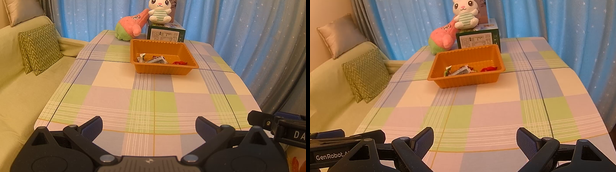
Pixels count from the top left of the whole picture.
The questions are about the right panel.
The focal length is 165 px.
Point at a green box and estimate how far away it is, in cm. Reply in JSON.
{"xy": [479, 39], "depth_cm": 74.4}
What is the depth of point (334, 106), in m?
1.011
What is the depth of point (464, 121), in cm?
45.8
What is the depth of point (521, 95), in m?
0.513
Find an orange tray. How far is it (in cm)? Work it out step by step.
Location: (464, 80)
Edges: (429, 71), (503, 62)
Span in pixels = √((503 − 429)² + (71 − 62)²) = 75 px
Actual span ≈ 27.1 cm
Distance = focal length × actual span ÷ span in pixels = 165 × 27.1 ÷ 75 = 59.6 cm
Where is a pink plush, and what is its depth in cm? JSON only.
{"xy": [442, 40], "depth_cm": 81.0}
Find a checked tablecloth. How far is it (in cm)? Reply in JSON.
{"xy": [493, 110], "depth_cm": 48.0}
